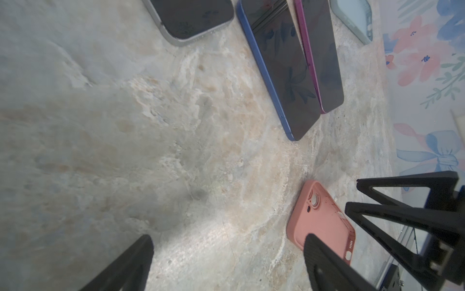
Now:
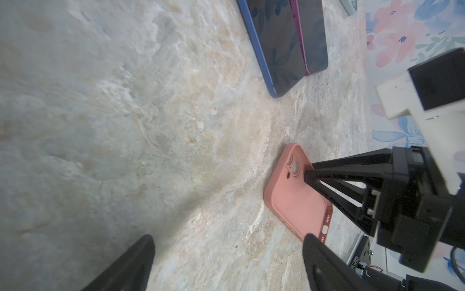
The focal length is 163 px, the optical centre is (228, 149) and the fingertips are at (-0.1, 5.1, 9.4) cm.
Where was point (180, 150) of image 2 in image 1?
[215, 200]
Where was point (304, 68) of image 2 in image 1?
[320, 109]
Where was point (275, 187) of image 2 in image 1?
[297, 222]
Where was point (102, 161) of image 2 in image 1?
[161, 217]
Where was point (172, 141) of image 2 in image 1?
[209, 194]
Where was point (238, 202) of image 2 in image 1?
[261, 239]
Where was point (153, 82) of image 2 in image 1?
[196, 150]
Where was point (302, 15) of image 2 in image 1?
[316, 63]
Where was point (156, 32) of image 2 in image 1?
[198, 111]
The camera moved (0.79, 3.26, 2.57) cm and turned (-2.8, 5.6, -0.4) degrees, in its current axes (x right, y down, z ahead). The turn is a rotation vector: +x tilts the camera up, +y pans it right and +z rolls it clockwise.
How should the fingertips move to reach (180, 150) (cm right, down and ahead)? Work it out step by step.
In image 1: (215, 200)
Lens distortion: small, but non-square pixels can throw off triangulation
Depth by eye: about 11.1 cm
Right of the camera = (x - centre x) * depth / focal length = (180 - 228) * 11.1 / 163 = -3.3 cm
Down from the camera = (y - centre y) * depth / focal length = (150 - 149) * 11.1 / 163 = 0.1 cm
From the fingertips = (right, down, depth) - fingertips = (-3.3, 0.1, 11.1) - (-0.1, 5.1, 9.4) = (-3.2, -5.0, 1.7) cm
Is that point where the fingertips would close? no
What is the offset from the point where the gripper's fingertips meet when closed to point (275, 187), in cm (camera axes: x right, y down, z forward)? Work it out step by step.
In image 1: (297, 222)
Lens distortion: small, but non-square pixels can throw off triangulation
Depth by eye: about 16.2 cm
Right of the camera: about 4.7 cm
Down from the camera: about 3.5 cm
From the fingertips = (right, down, depth) - fingertips = (4.7, 3.5, 16.2) - (-0.1, 5.1, 9.4) = (4.8, -1.6, 6.8) cm
Is that point where the fingertips would close? no
